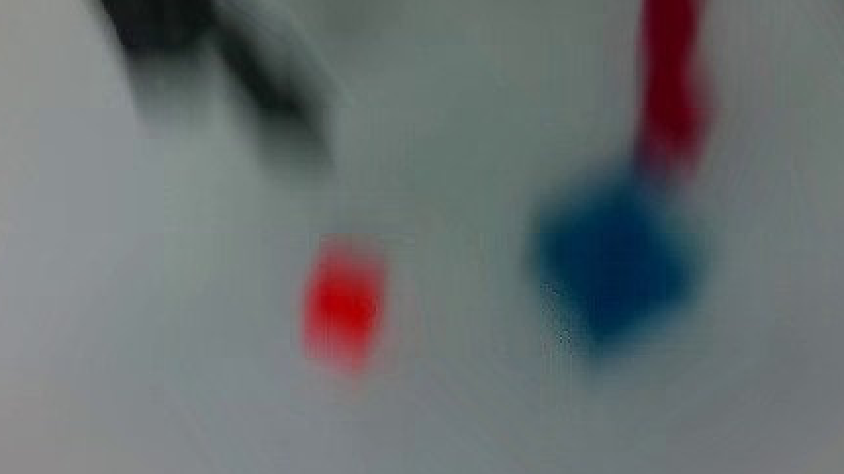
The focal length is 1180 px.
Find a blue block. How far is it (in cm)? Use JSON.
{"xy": [617, 269], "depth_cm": 31.2}
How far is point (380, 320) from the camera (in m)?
0.315
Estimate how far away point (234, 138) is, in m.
0.330
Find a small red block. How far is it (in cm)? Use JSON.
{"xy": [347, 281], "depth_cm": 31.8}
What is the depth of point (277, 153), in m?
0.328
